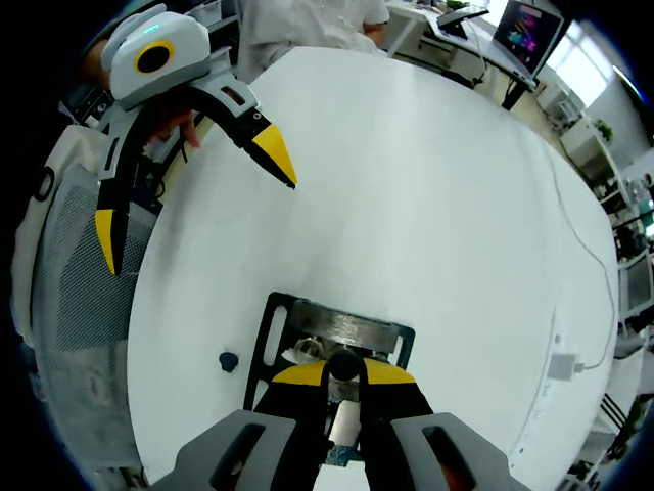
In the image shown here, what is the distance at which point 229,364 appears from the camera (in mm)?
161

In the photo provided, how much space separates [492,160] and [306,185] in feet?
0.94

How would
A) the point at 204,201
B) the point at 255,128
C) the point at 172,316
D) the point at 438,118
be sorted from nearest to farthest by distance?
the point at 255,128
the point at 172,316
the point at 204,201
the point at 438,118

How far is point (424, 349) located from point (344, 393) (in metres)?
0.10

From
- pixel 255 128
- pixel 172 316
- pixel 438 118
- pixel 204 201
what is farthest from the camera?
pixel 438 118

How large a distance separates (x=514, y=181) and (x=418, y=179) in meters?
0.19

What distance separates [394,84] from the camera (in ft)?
0.91

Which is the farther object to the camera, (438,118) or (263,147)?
(438,118)

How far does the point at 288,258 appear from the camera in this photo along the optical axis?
19.8 centimetres

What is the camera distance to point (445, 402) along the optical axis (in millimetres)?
174

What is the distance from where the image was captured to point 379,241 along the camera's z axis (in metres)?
0.21

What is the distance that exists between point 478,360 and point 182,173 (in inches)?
16.85

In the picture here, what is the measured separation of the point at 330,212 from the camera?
21.1cm

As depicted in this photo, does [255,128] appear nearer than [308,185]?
Yes

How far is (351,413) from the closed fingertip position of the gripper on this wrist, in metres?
0.07

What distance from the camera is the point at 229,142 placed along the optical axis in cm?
22.7

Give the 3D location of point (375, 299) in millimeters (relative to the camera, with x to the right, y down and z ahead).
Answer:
(33, 35, 195)

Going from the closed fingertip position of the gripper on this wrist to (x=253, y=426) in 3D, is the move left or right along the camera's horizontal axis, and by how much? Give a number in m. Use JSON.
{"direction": "left", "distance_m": 0.031}

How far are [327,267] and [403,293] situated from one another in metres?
0.07

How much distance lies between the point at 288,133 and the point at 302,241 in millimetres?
148

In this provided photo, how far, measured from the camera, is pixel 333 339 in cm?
14.1

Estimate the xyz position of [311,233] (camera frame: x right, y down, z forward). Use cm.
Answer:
(-2.7, -2.6, 20.5)

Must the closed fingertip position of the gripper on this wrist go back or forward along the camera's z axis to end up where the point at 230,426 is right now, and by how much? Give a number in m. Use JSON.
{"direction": "back", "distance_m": 0.080}

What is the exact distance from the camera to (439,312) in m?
0.20

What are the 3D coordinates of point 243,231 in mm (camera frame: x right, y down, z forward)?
(-96, -29, 201)

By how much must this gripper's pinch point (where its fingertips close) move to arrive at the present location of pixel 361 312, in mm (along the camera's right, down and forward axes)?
(15, -15, 65)

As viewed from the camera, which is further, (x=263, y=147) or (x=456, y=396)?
(x=456, y=396)
